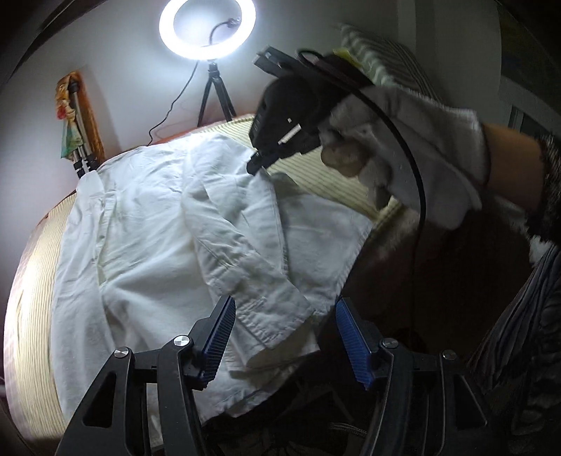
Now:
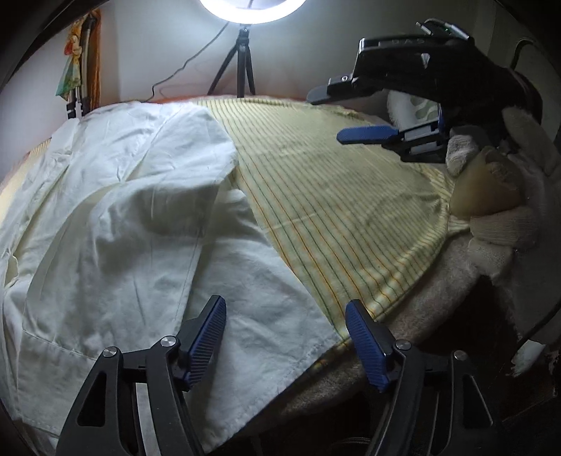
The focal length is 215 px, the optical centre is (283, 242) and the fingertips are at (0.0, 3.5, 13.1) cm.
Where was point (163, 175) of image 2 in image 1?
[219, 181]
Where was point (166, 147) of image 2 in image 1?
[205, 163]
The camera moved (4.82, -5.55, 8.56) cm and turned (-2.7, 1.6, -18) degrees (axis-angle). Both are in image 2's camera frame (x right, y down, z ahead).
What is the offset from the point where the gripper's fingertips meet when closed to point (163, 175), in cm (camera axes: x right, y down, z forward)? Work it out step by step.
In image 1: (219, 181)
Lens distortion: too large to triangulate
Depth: about 15.1 cm
Right of the camera: about -9.8 cm
Down from the camera: about -5.5 cm
From the fingertips = (right, down, depth) - fingertips = (-9.8, -5.5, 15.1) - (0.0, 3.5, 13.1) = (-9.8, -9.0, 2.0) cm
Is that point where the fingertips would close? no
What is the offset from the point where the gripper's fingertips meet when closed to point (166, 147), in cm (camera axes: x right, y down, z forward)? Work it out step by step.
In image 1: (205, 163)
Lens distortion: too large to triangulate
Depth: about 19.4 cm
Right of the camera: about -12.9 cm
Down from the camera: about -10.4 cm
From the fingertips = (right, down, depth) - fingertips = (-12.9, -10.4, 19.4) - (0.0, 3.5, 13.1) = (-12.9, -13.9, 6.3) cm
Is that point where the fingertips would close? no
